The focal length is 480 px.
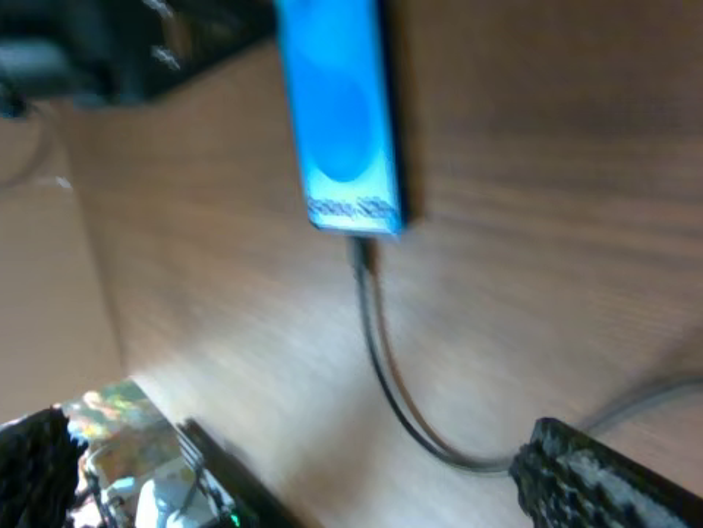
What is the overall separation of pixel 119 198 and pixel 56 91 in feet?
1.419

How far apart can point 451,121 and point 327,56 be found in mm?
74

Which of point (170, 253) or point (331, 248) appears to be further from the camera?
point (170, 253)

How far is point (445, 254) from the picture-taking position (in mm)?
224

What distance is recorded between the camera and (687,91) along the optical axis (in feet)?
0.469

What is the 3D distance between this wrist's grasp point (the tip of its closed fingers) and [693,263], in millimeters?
132

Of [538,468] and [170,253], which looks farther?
[170,253]

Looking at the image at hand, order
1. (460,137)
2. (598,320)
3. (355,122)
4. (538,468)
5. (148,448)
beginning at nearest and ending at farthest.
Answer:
(538,468) → (598,320) → (460,137) → (355,122) → (148,448)

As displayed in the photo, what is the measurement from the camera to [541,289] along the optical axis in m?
0.193

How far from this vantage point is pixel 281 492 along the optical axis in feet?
1.471

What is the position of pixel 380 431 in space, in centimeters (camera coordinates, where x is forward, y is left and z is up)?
(30.1, -1.7, -10.5)

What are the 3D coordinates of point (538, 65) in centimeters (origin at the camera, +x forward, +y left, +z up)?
(17.0, -6.4, 6.9)

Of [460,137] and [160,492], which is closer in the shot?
[460,137]

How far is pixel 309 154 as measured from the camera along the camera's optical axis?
0.866 ft

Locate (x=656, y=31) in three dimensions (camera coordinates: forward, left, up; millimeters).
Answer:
(144, -87, 66)

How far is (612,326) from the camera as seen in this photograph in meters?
0.177

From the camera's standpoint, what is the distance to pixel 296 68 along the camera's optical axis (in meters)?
0.252

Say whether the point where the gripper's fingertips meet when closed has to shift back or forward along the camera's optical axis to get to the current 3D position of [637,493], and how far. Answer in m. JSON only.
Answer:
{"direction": "back", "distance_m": 0.026}

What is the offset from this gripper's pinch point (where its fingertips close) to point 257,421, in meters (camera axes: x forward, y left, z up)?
(0.354, 0.081, -0.116)

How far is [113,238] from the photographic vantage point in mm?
677

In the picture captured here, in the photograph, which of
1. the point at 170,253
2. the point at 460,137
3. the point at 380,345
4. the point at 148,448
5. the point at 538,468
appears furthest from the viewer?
the point at 148,448

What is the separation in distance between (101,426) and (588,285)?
232.4cm

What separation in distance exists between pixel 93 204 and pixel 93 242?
0.106 metres

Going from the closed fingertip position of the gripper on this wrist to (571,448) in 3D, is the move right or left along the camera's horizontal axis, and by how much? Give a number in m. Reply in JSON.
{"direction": "right", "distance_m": 0.047}

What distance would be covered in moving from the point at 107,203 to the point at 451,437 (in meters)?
0.598

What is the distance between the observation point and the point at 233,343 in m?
0.438

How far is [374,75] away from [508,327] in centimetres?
12.4
